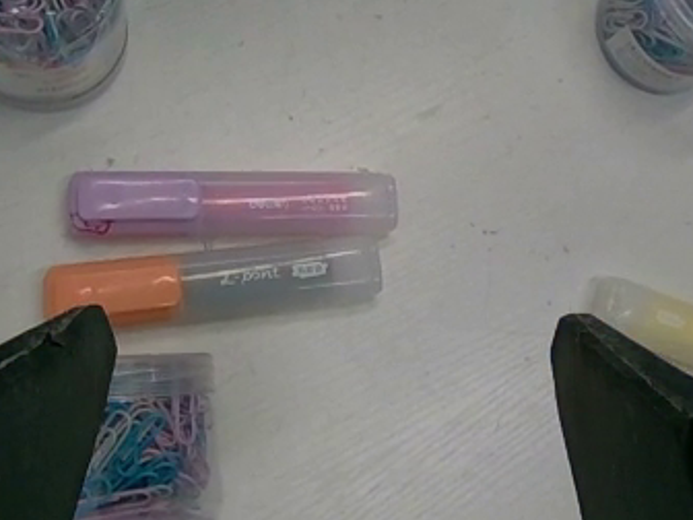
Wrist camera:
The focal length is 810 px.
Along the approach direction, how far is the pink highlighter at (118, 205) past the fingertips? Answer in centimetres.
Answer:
The pink highlighter at (118, 205) is 10.0 centimetres ahead.
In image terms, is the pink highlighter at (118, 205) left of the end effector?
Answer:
yes
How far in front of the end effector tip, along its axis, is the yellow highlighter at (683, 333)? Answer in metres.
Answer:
Approx. 0.095 metres.
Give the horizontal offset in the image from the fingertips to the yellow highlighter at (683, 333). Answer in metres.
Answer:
0.135 metres right, more or less.
